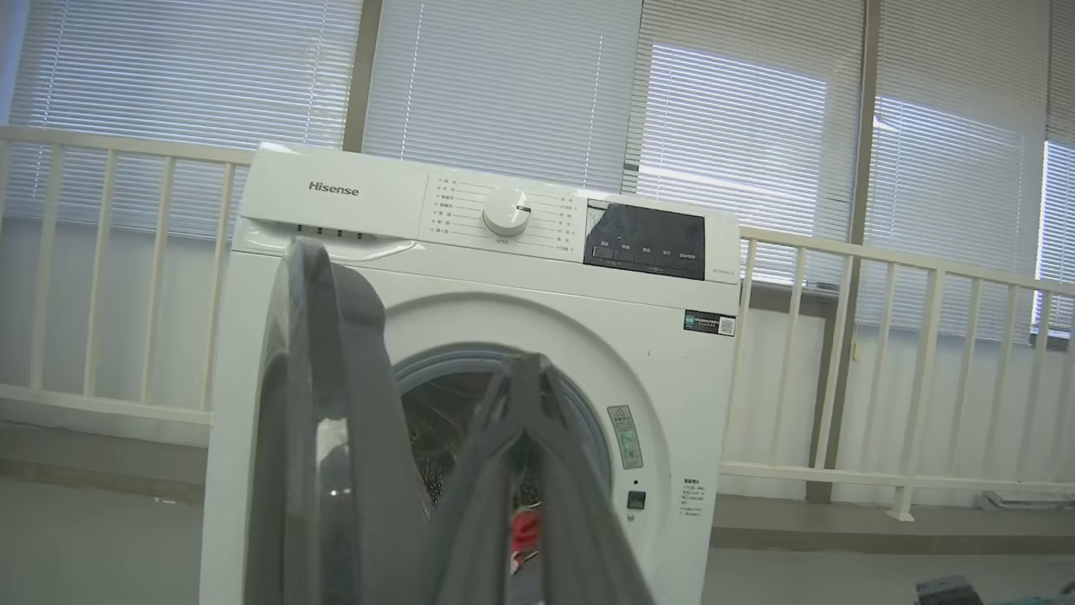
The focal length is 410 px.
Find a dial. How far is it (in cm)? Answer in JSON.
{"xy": [506, 213], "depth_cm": 46.4}
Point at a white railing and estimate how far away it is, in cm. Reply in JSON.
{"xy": [191, 412], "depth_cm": 107.9}
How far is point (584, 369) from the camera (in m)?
0.479
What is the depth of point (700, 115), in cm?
131.3
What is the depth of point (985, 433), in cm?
128.9
